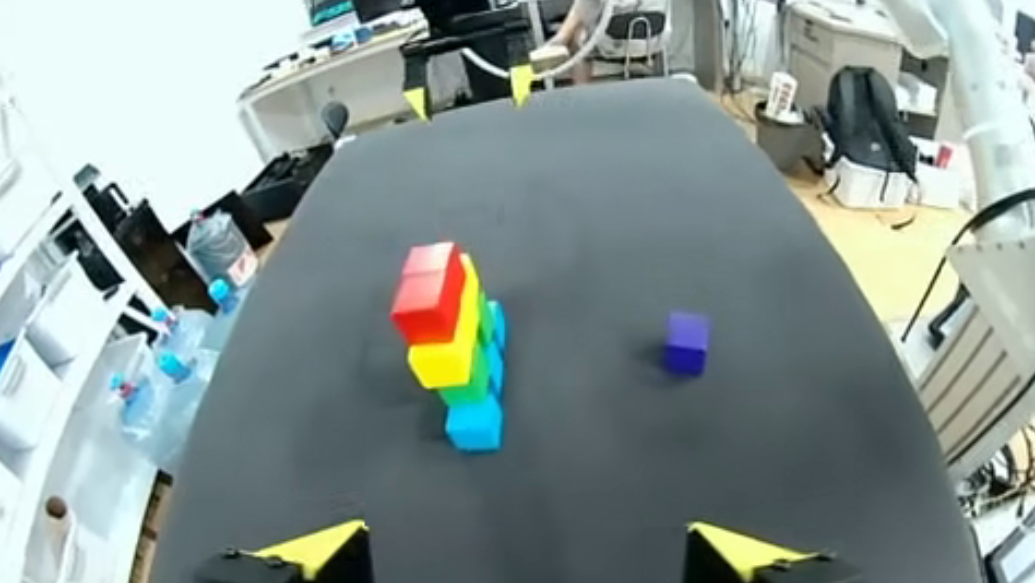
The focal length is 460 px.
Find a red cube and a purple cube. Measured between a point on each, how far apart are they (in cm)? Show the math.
Red cube: pixel (424, 313), depth ≈ 25.4 cm
Purple cube: pixel (686, 346), depth ≈ 30.9 cm
Difference in the image plane ≈ 17.0 cm
Depth difference = 30.9 − 25.4 = 5.5 cm
Distance = √(difference in the image plane² + depth difference²) = √(17.0² + 5.5²) = 17.9 cm
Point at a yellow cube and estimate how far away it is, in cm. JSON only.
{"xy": [439, 363], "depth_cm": 27.2}
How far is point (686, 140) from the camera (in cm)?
54.3
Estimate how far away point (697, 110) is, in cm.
60.3
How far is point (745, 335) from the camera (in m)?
0.339
